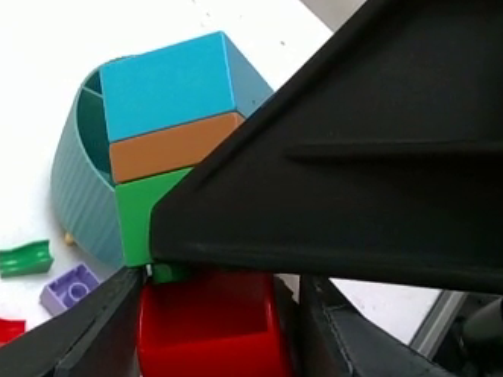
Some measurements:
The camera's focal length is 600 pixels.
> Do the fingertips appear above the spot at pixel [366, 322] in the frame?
Yes.
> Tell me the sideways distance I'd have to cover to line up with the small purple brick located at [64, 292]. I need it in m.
That's 0.113 m left.
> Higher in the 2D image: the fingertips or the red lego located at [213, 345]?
In the 2D image, the fingertips appear higher than the red lego located at [213, 345].
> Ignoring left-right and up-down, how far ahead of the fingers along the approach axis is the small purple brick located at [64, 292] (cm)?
I'd say 12.5 cm.
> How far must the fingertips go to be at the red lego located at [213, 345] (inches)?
roughly 1.0 in
